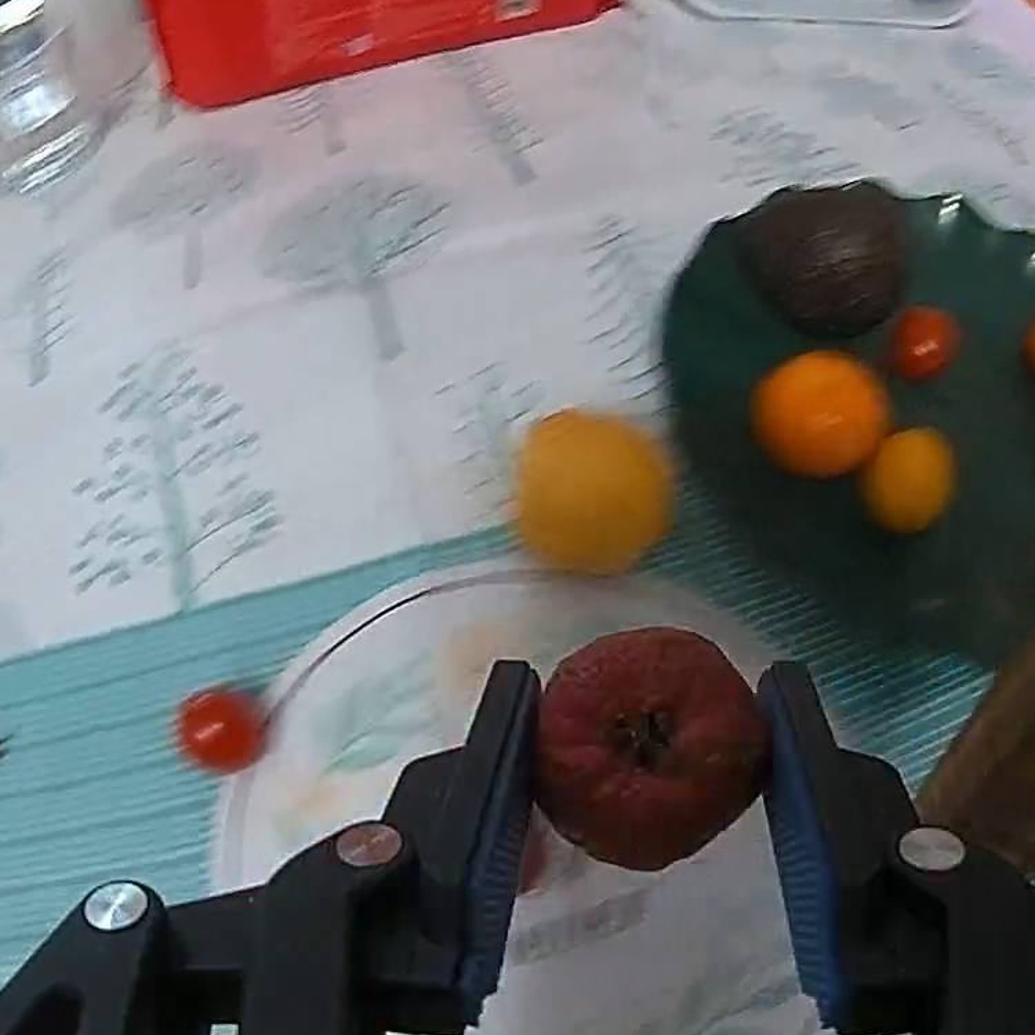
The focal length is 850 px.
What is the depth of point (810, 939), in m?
0.077
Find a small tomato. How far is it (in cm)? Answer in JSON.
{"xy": [217, 730], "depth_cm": 22.4}
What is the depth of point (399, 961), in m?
0.066
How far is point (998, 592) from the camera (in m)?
0.286
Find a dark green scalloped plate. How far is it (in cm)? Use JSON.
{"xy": [780, 507], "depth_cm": 29.2}
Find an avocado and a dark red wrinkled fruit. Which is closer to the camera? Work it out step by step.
Avocado: at (828, 258), depth ≈ 31.4 cm
Dark red wrinkled fruit: at (649, 744), depth ≈ 10.2 cm
Depths: 10.2 < 31.4
Closer to the camera: dark red wrinkled fruit
